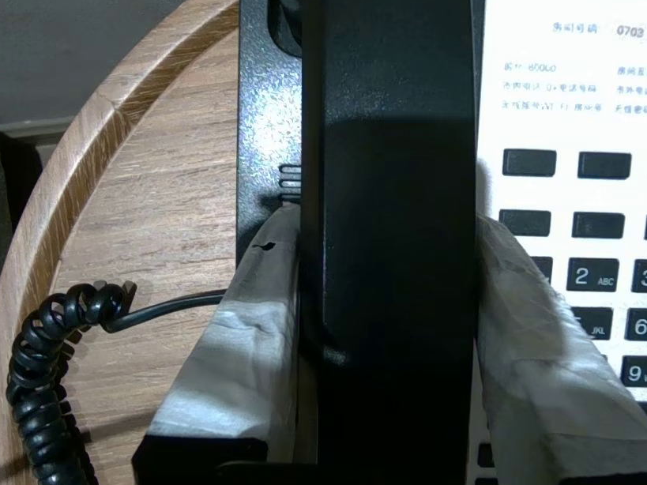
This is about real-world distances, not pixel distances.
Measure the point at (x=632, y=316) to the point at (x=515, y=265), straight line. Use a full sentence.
The direct distance between the point at (x=632, y=316) and the point at (x=515, y=265) works out to 8.3 cm.

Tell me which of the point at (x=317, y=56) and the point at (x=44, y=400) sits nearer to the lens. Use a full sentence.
Looking at the point at (x=317, y=56) and the point at (x=44, y=400), what sits nearer the lens is the point at (x=317, y=56).

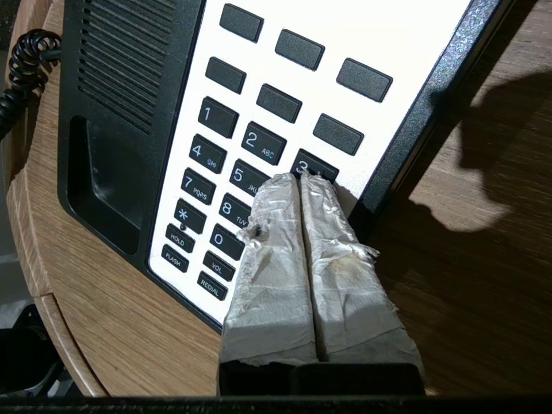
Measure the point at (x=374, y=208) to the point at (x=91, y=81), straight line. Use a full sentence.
The direct distance between the point at (x=374, y=208) and the point at (x=91, y=81) works out to 12.7 cm.

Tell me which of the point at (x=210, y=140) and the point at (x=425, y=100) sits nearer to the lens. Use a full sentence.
Looking at the point at (x=210, y=140) and the point at (x=425, y=100), what sits nearer the lens is the point at (x=425, y=100).

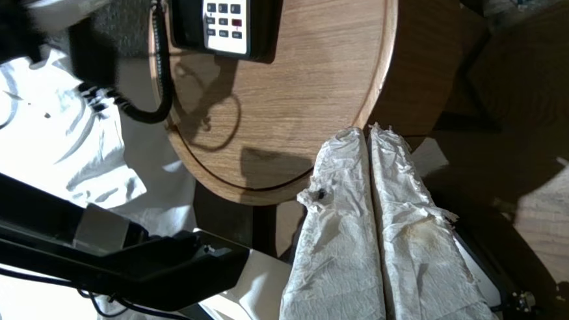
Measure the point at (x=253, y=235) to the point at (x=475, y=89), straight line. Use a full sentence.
The direct distance between the point at (x=253, y=235) and the point at (x=475, y=89) works out to 75.7 cm.

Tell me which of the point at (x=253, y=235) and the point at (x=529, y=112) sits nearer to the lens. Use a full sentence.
Looking at the point at (x=253, y=235) and the point at (x=529, y=112), what sits nearer the lens is the point at (x=529, y=112).

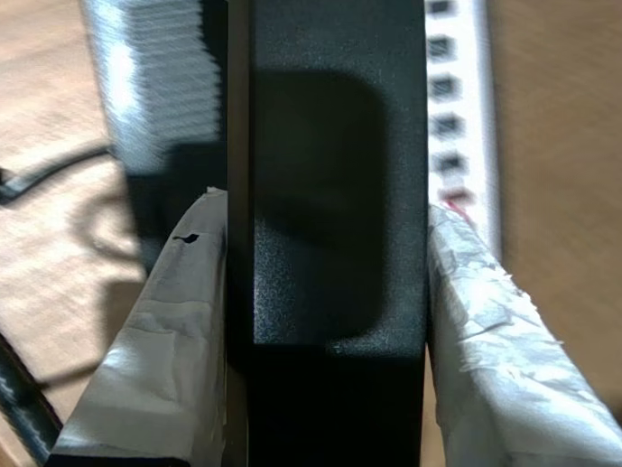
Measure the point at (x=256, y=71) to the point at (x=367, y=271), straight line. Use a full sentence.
The direct distance between the point at (x=256, y=71) and the point at (x=367, y=271) works out to 3.7 cm.

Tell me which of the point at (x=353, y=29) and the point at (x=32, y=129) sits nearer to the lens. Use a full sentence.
Looking at the point at (x=353, y=29) and the point at (x=32, y=129), what sits nearer the lens is the point at (x=353, y=29).

